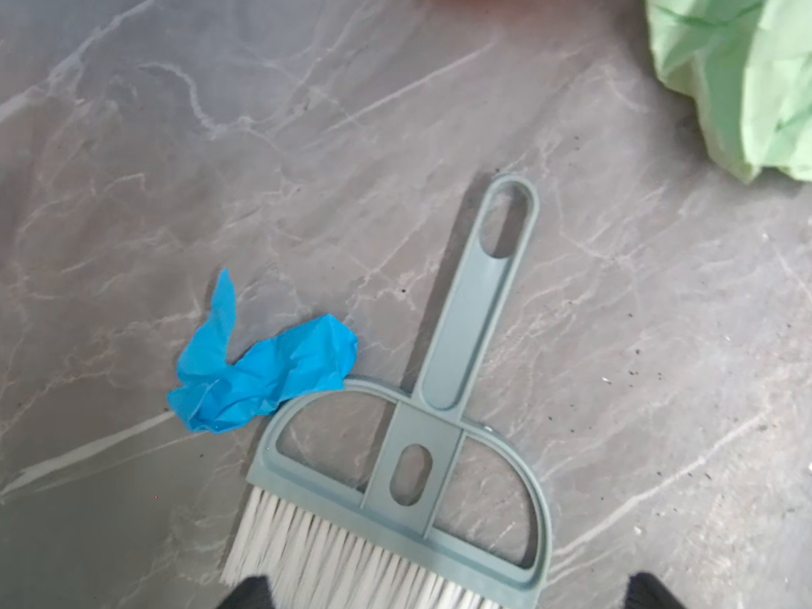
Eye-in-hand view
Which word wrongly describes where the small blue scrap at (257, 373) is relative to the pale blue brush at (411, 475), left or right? right
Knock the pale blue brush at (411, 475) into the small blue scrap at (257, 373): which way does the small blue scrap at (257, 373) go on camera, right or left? left
